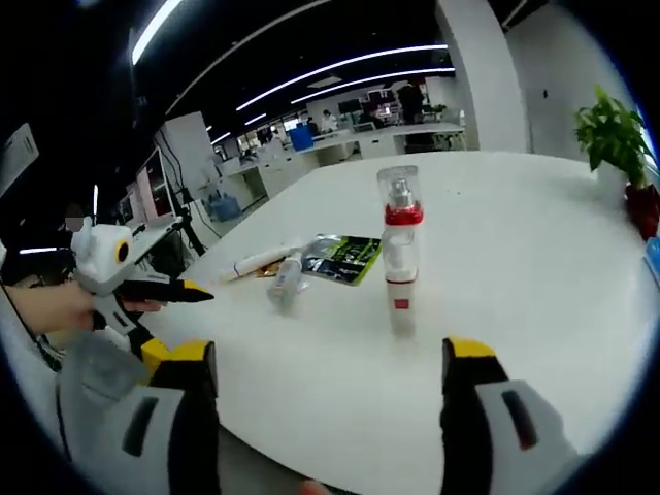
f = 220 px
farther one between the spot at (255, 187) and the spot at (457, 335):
The spot at (255, 187).
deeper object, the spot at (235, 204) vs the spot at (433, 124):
The spot at (235, 204).
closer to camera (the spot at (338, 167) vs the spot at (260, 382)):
The spot at (260, 382).
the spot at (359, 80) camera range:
4.36 m.
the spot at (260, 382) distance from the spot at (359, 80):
6.15 m.
